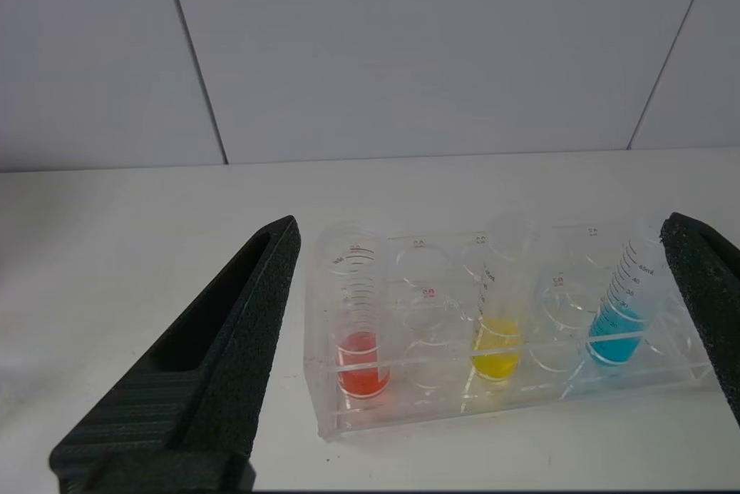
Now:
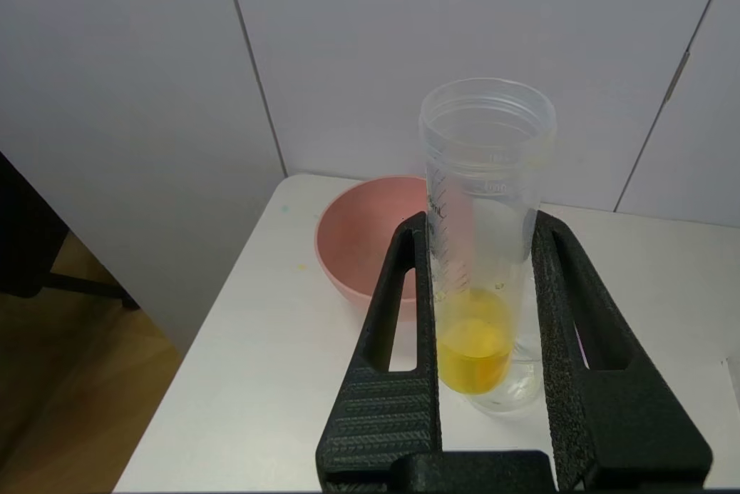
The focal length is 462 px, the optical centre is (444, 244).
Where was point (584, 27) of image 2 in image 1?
out of view
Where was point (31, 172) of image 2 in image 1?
out of view
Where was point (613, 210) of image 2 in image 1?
[213, 163]
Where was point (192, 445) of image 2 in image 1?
out of view
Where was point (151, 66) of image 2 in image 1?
out of view
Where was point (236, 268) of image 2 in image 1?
out of view
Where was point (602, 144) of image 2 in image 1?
[124, 64]
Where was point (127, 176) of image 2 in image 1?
out of view
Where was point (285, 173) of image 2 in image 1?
out of view
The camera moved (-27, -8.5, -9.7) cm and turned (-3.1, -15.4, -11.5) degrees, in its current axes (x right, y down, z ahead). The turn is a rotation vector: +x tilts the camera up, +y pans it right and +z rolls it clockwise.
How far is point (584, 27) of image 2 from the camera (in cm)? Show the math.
In image 1: out of view, so can't triangulate
Estimated depth ≈ 38.4 cm
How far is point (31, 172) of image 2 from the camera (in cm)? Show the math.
In image 1: out of view, so can't triangulate
Estimated depth ≈ 64.2 cm
